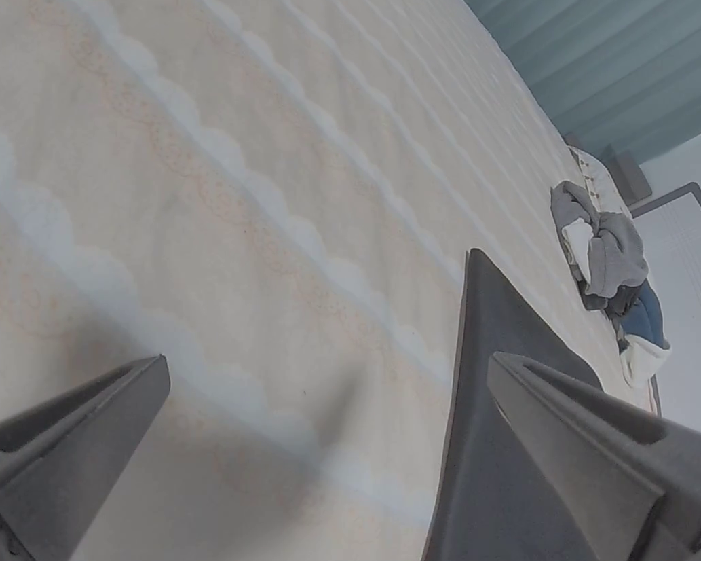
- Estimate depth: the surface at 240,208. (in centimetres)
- 14.1 centimetres.
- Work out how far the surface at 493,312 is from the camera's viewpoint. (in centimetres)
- 25.9 centimetres.
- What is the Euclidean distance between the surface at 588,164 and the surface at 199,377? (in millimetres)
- 1539 millimetres.
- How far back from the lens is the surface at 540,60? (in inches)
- 48.7 inches.
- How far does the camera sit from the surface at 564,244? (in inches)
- 21.0 inches.
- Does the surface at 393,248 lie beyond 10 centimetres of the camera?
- Yes.
